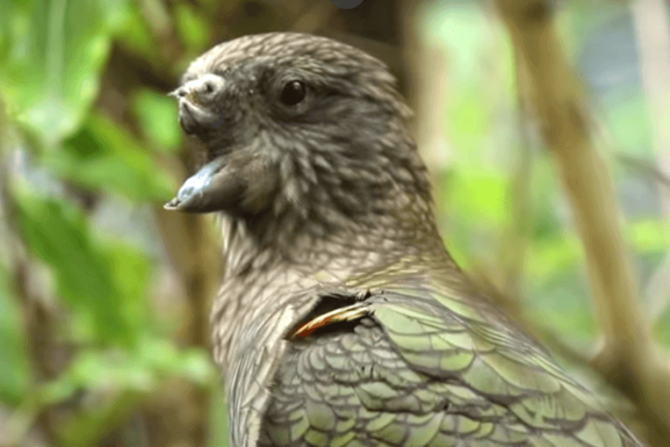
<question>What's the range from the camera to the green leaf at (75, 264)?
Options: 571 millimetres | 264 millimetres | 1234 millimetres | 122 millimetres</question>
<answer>571 millimetres</answer>
